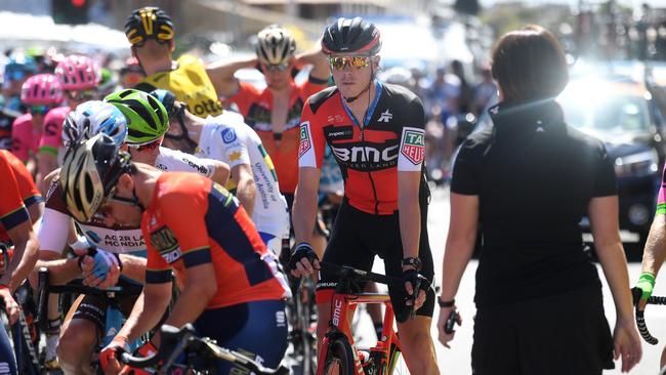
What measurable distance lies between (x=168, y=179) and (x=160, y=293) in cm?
60

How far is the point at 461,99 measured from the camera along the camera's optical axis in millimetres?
57906

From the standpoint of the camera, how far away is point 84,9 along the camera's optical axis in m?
33.6

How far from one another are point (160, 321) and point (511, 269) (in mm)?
1617

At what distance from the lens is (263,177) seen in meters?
15.8

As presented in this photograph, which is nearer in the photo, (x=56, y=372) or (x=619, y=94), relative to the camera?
(x=56, y=372)

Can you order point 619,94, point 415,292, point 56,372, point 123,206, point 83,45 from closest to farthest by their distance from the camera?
point 123,206 → point 415,292 → point 56,372 → point 619,94 → point 83,45

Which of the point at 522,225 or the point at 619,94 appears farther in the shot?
the point at 619,94

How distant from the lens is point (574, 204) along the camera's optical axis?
34.4 ft

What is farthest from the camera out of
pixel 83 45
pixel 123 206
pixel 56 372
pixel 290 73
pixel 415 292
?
pixel 83 45

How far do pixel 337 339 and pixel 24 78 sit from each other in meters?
15.3

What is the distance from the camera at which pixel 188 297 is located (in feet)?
33.2

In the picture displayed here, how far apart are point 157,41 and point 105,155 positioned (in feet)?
27.2

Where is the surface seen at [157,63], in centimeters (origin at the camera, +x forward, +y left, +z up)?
(1827, 120, 85)

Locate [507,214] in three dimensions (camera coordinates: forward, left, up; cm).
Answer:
(1049, -68, -11)

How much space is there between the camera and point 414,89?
3073cm

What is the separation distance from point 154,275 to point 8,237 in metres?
3.17

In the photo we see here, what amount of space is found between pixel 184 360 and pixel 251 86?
11162 mm

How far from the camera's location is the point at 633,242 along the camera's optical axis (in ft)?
109

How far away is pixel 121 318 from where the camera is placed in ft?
42.3

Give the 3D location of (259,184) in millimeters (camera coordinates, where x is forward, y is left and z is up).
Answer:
(15836, 433, 15)

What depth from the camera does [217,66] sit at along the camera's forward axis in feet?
68.2

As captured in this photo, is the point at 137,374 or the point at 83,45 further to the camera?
the point at 83,45
